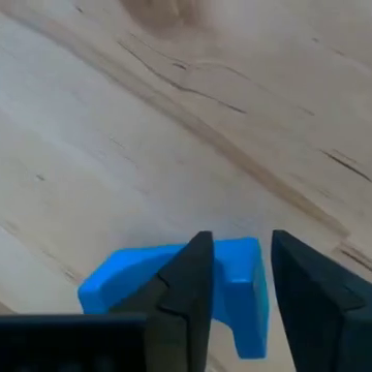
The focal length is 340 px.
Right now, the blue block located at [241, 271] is 11mm from the gripper tips.
